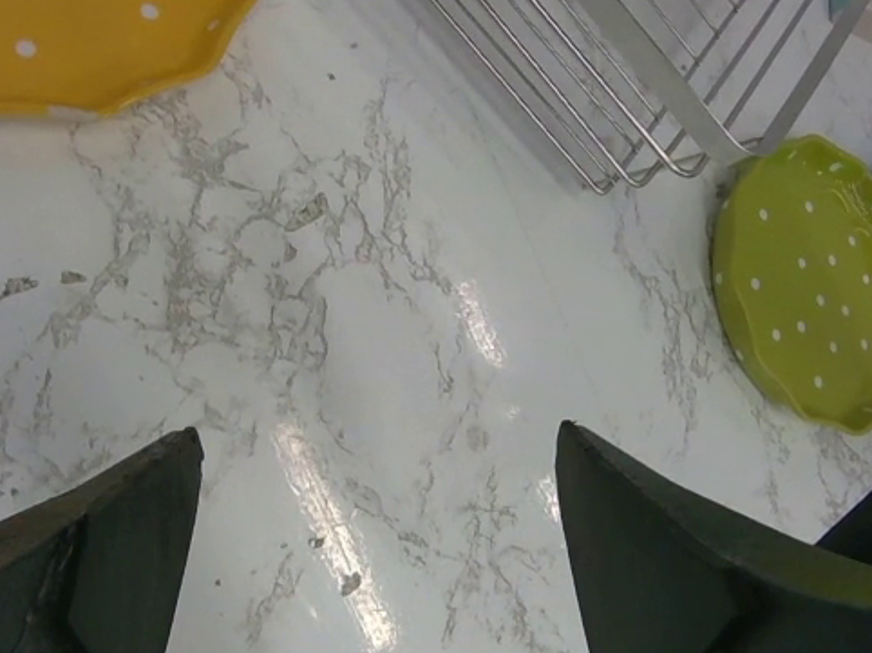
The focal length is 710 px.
### left or right to line up w/ the dish rack at 639,35?
A. right B. left
A

### In the direction the gripper is pointing, how far off is the orange plate at 4,17?
A. 0.194 m B. 0.103 m
A

### how far away is the dish rack at 639,35 from the camera in this shot
A. 0.079 m B. 0.521 m C. 0.277 m D. 0.148 m
C

